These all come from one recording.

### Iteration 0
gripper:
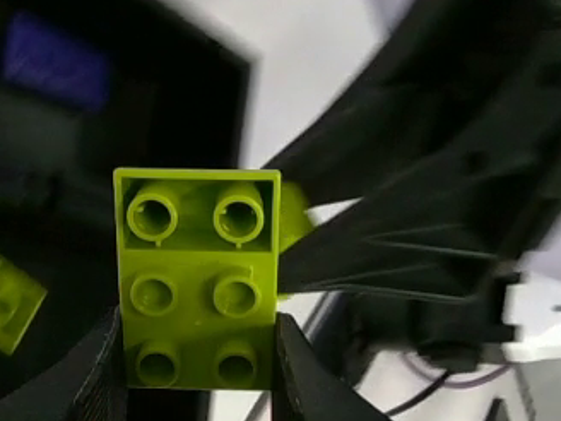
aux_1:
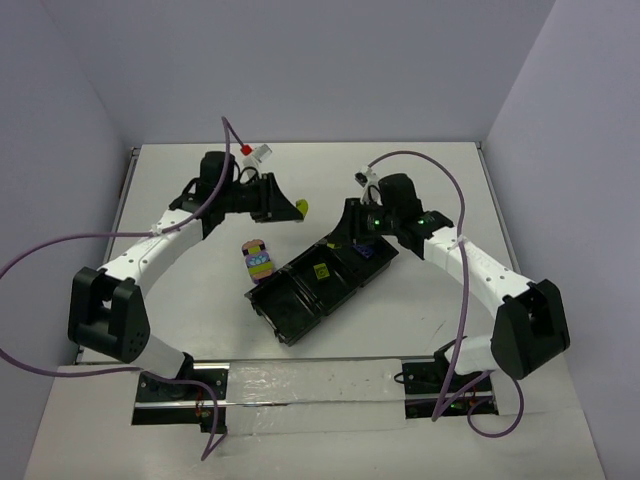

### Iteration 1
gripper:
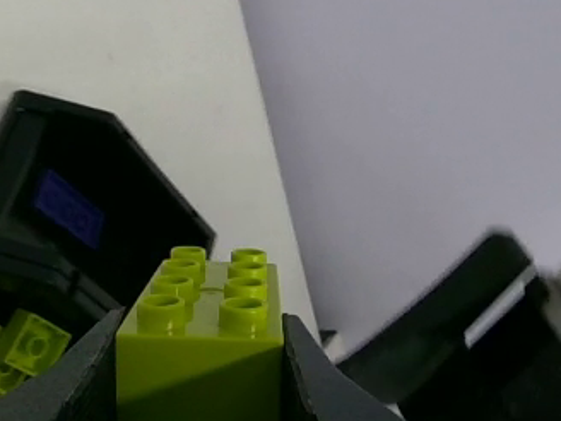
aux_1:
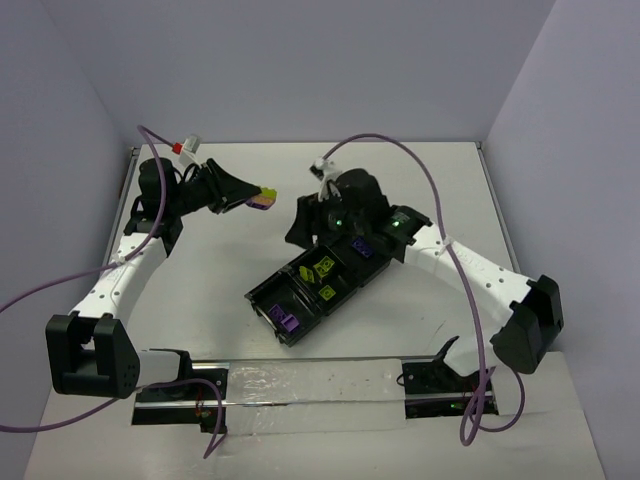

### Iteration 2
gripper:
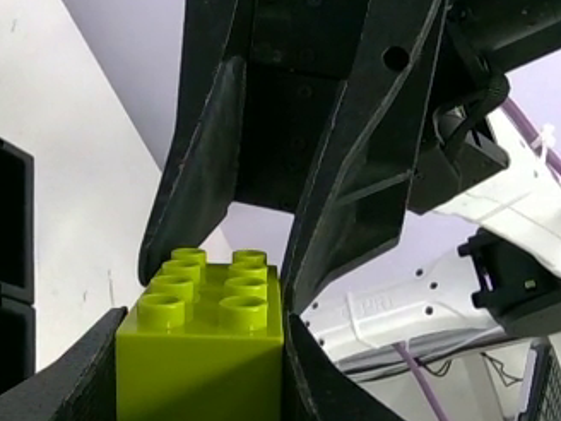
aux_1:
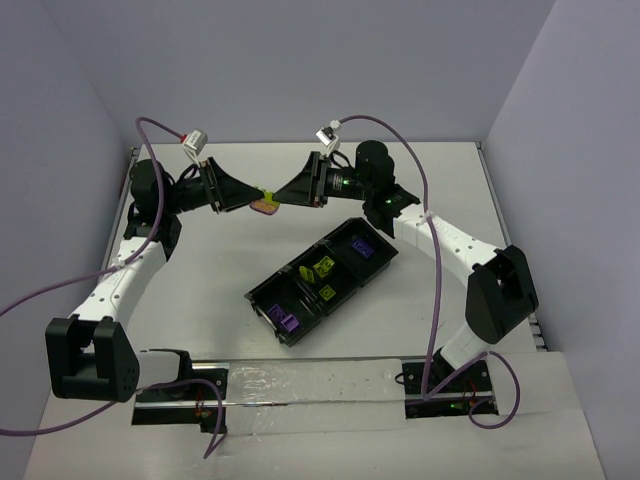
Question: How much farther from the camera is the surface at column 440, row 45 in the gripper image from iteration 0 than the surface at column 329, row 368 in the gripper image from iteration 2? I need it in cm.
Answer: 12.1

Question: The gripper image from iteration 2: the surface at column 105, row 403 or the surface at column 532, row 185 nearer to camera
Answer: surface at column 105, row 403

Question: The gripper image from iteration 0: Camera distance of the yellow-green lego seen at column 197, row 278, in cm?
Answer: 13.1

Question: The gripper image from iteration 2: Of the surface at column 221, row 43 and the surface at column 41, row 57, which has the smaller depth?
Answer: surface at column 221, row 43

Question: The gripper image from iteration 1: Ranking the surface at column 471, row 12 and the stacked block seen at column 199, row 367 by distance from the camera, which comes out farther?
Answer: surface at column 471, row 12

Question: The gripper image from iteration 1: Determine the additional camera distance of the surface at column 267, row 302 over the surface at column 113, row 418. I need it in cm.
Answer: 2.9

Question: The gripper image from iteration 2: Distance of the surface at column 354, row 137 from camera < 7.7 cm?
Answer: No.

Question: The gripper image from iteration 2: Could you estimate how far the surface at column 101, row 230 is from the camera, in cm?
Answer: 68.8

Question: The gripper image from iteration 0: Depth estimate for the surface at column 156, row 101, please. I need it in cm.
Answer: 43.3

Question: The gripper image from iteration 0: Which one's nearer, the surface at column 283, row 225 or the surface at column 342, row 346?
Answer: surface at column 283, row 225

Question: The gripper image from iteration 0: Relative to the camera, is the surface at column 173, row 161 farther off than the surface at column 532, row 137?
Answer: Yes.

